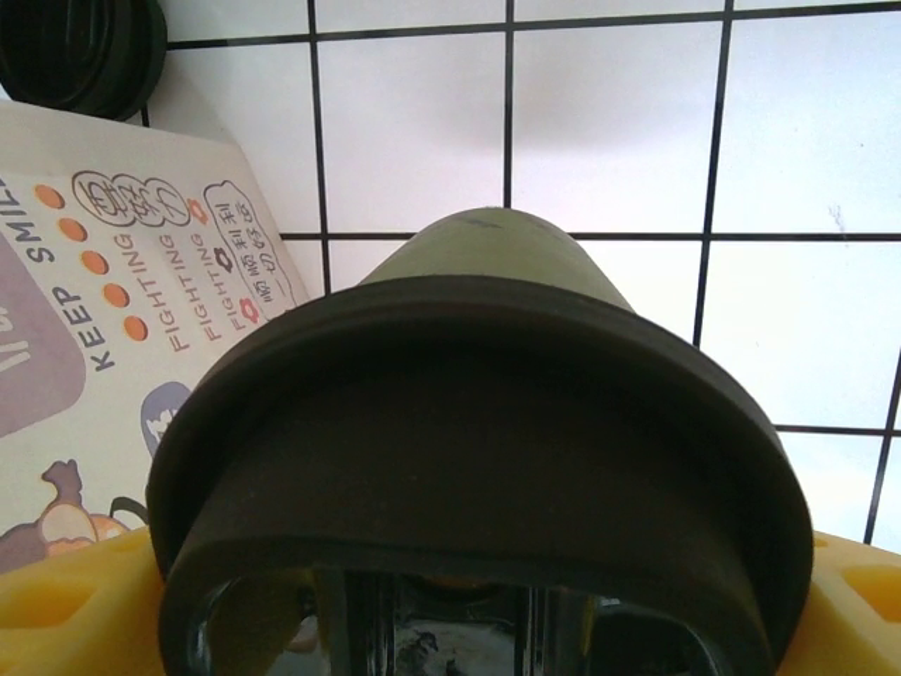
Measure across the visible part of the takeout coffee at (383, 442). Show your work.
Actual size ≈ 7.1 cm
Endpoints: (162, 442), (780, 442)
Size in the image = 780 − 162 = 618 px
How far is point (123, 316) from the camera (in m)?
0.187
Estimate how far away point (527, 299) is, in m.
0.057
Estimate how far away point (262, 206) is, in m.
0.302
